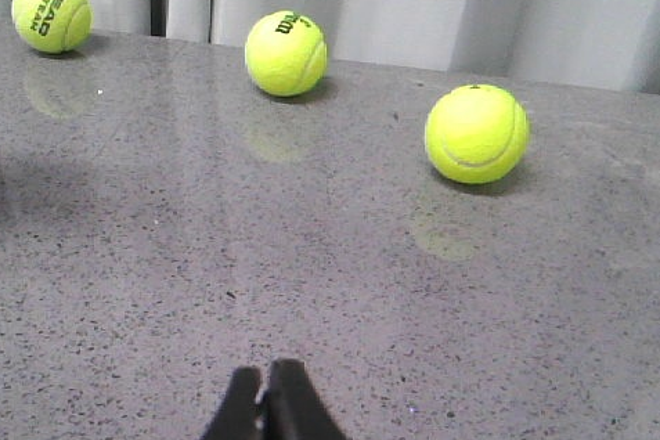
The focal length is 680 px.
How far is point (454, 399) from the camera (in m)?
0.32
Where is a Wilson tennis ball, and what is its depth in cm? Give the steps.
Position in the image: (475, 126)
Endpoints: (425, 134), (529, 134)
Size in the image = 529 - 425 = 104 px
True size: about 6.6 cm
Depth = focal length * true size / size in the image = 680 * 6.6 / 104 = 43.2 cm
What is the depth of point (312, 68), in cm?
55.2
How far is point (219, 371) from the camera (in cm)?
31.9
